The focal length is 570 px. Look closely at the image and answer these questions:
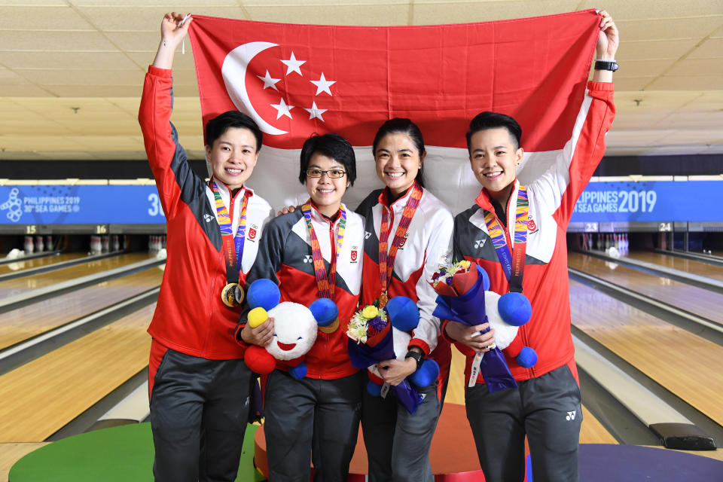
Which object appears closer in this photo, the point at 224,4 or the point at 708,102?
the point at 224,4

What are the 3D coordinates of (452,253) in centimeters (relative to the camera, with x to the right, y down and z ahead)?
(28, 4, 176)

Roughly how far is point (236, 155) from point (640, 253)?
32.9ft

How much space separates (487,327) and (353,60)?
1.12 metres

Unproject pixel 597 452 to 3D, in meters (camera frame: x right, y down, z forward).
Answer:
(1.05, 0.94, 2.53)

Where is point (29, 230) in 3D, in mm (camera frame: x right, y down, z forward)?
(-5641, -173, 9664)

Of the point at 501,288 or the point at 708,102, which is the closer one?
the point at 501,288

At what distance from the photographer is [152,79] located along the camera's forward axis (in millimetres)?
1831

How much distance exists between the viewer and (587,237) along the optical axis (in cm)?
1120

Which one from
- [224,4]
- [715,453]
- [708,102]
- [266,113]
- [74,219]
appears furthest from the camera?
[74,219]

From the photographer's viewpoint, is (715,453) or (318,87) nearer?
(318,87)

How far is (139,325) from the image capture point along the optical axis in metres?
5.45

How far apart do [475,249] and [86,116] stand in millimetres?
6635

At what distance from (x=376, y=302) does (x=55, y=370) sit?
341 cm

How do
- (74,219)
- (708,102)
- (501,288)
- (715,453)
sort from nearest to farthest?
(501,288) < (715,453) < (708,102) < (74,219)

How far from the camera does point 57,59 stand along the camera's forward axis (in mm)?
4621

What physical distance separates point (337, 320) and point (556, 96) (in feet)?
3.61

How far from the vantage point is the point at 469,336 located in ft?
5.14

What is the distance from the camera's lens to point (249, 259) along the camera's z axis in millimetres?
1872

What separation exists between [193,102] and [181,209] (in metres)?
4.81

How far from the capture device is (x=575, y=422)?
165cm

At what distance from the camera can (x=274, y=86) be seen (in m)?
2.13

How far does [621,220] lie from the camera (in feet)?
28.6
